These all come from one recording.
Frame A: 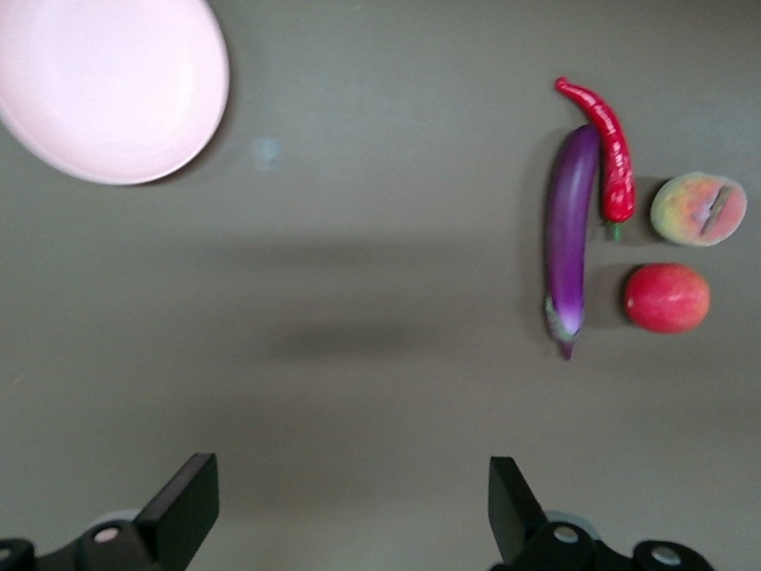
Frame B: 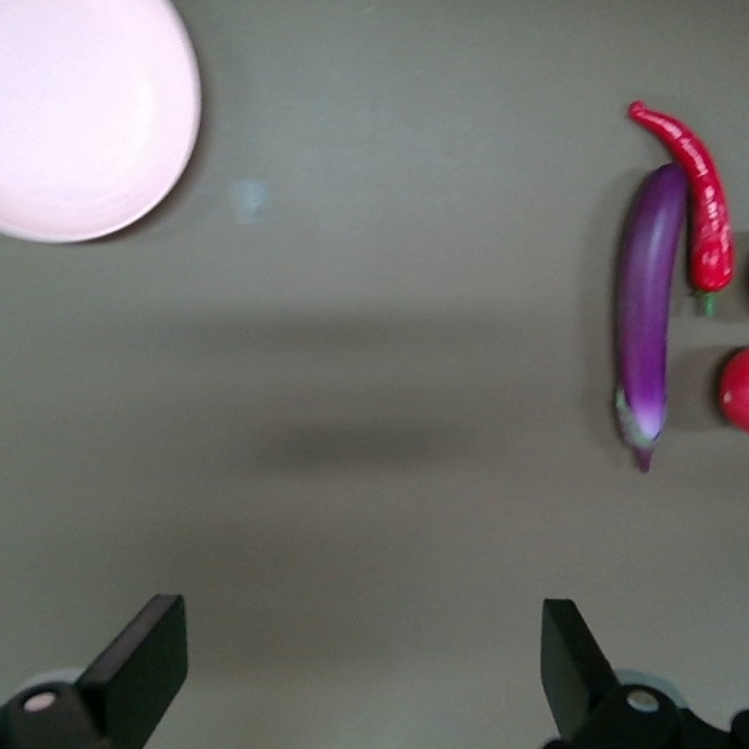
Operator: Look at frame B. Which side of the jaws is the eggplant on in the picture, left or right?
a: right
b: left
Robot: a
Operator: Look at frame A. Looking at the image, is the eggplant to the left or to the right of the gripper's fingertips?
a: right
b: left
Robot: a
